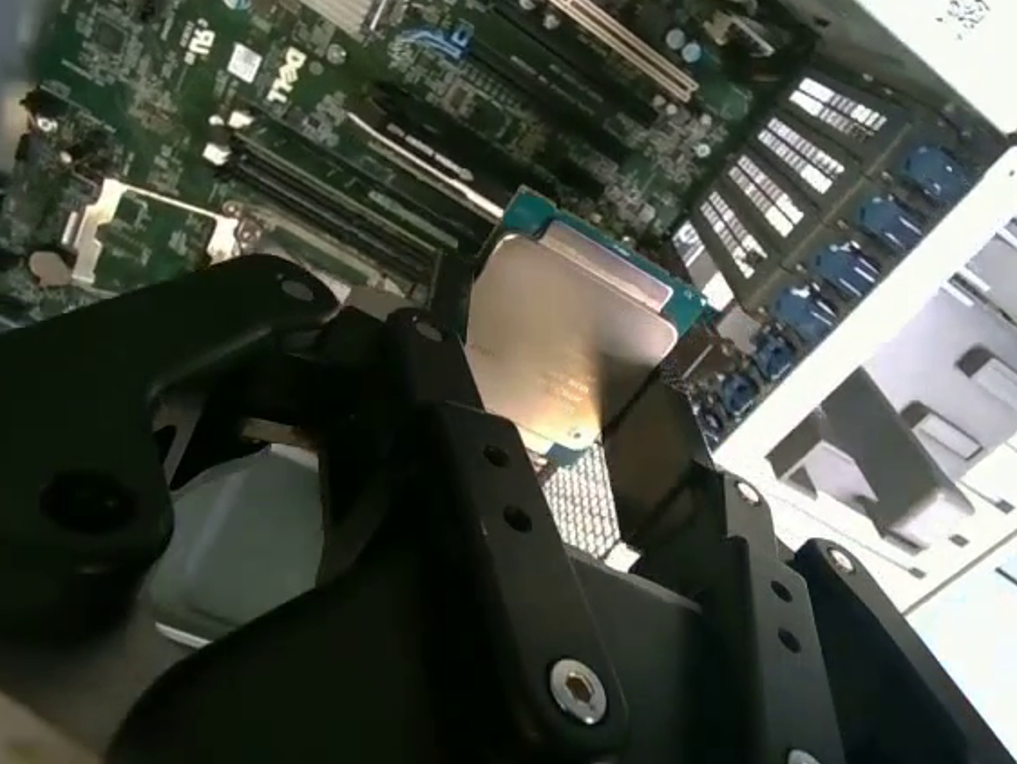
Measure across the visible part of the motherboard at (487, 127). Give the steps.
Real size ≈ 33.8 cm
Endpoints: (29, 127), (748, 127)
Size in the image = 748 − 29 = 719 px
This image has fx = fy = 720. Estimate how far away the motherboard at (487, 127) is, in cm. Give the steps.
Distance = focal length × real size ÷ size in the image = 720 × 33.8 ÷ 719 = 33.8 cm
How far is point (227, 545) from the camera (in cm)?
35.8
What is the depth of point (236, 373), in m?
0.093
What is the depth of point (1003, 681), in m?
0.618
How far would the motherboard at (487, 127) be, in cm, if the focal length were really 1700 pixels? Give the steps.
Distance = focal length × real size ÷ size in the image = 1700 × 33.8 ÷ 719 = 79.9 cm
